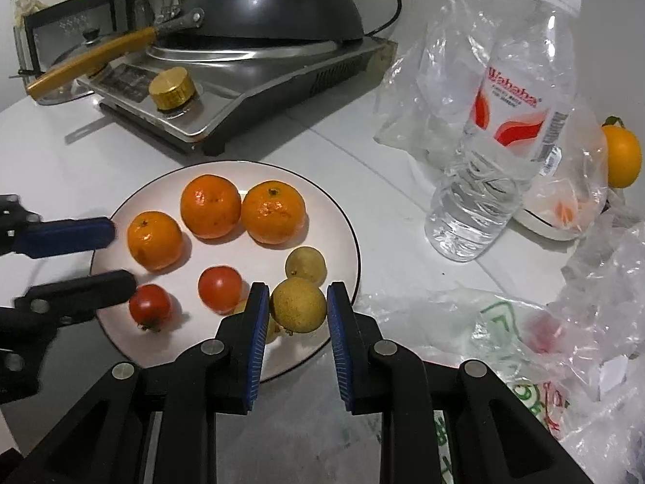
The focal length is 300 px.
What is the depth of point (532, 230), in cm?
23.4
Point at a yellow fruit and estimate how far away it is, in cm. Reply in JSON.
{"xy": [297, 301], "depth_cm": 11.6}
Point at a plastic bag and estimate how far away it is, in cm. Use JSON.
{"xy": [426, 95], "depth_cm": 25.0}
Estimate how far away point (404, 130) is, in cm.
32.2
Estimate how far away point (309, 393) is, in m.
0.148
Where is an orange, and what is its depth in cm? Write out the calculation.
Position in the image: (272, 206)
Edge pixels: (242, 212), (305, 212)
Size in pixels = 305 - 242 = 63 px
True size ~ 4.3 cm
Distance = focal length * true size / size in pixels = 300 * 4.3 / 63 = 20.5 cm
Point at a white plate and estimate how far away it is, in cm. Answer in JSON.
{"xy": [329, 233], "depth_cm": 20.7}
